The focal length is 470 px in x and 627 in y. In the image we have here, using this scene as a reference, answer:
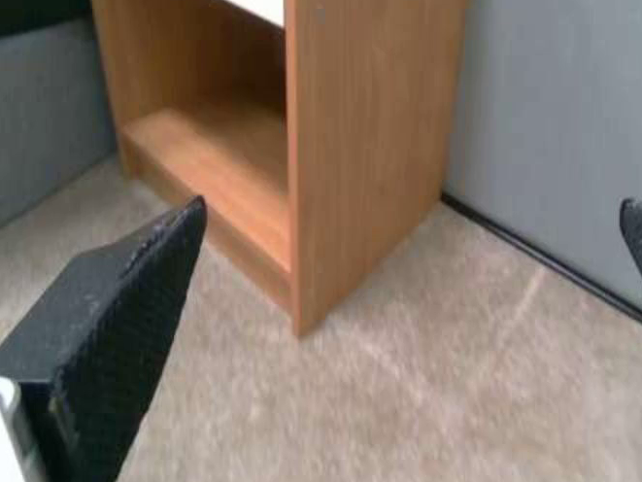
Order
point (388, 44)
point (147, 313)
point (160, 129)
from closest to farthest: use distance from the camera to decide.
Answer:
point (147, 313)
point (388, 44)
point (160, 129)

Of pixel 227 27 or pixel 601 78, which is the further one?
pixel 227 27

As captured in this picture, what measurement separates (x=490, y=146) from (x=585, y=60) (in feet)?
0.50

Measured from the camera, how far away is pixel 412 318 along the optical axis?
58.3 cm

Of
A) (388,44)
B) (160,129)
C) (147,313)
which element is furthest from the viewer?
(160,129)

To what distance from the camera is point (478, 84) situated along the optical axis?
617mm

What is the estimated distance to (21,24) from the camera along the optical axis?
61.4cm

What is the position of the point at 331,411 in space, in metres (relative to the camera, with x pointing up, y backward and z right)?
(-0.134, -0.508, 0.013)

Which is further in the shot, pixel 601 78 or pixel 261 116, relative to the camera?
pixel 261 116

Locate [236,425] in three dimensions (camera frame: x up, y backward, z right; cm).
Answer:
(-13.9, -49.9, -8.4)

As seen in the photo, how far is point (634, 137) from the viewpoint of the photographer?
0.51 m

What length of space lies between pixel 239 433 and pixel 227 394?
0.131 ft

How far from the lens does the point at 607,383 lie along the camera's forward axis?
0.52 m

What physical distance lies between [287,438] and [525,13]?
0.46m

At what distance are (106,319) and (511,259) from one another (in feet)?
2.10

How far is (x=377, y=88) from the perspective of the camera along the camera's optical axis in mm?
503

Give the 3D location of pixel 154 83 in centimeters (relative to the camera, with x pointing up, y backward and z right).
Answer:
(17.5, -71.3, -24.2)

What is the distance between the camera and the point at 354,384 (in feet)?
1.74

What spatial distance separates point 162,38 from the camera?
2.284 ft

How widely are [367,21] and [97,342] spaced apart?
420mm

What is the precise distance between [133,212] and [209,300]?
0.610ft

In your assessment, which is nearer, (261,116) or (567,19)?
(567,19)

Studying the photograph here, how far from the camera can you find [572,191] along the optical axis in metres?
0.58
